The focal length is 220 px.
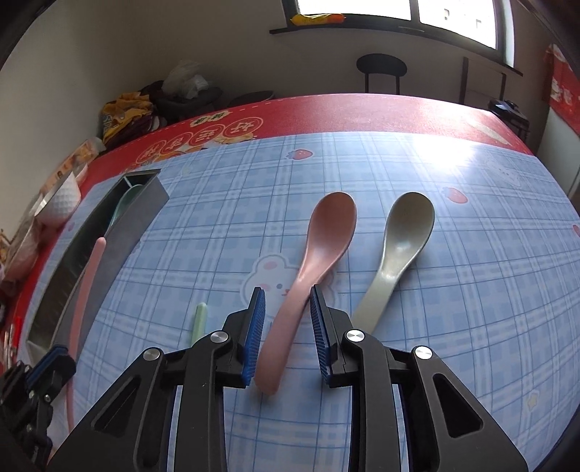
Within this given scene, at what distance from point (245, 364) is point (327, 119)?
0.345 meters

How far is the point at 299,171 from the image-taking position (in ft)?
0.761

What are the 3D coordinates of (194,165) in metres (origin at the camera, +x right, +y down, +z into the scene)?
(-0.131, -0.110, 0.290)

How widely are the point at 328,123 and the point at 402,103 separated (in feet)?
0.632

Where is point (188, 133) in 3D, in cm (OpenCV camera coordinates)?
(-20.1, -22.1, 39.1)

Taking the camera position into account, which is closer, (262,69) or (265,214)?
(265,214)

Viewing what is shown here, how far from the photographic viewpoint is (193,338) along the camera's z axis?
13.3 cm

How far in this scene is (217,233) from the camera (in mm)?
197

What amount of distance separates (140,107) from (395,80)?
1197 millimetres

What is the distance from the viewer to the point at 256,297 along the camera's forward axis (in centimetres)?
10.8

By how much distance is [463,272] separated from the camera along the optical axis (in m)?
0.130

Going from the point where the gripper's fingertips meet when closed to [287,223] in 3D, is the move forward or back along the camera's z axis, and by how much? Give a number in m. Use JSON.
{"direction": "forward", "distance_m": 0.060}

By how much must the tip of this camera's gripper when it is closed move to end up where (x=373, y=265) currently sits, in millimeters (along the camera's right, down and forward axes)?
(61, -19, 22)

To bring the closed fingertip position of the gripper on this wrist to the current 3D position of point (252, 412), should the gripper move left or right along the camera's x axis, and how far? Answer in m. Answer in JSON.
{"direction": "left", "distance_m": 0.021}

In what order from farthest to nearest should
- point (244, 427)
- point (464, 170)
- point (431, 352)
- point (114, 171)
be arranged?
point (114, 171), point (464, 170), point (244, 427), point (431, 352)

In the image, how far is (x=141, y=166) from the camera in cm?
34.6

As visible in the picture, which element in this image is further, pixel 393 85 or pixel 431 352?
pixel 393 85

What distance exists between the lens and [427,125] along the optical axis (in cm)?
27.0

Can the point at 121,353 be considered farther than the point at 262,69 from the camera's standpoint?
No

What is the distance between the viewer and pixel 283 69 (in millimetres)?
878

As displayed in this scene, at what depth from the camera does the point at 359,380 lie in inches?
2.29

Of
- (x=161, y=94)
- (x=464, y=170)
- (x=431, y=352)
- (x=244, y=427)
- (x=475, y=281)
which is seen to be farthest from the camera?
(x=161, y=94)

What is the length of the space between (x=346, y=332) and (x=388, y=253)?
0.080m

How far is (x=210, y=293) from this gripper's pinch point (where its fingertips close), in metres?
0.065

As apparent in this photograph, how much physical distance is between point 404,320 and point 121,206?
310 mm

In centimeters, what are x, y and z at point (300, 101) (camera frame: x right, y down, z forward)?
(2.9, -28.1, 38.6)

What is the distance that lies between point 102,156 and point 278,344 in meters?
0.821
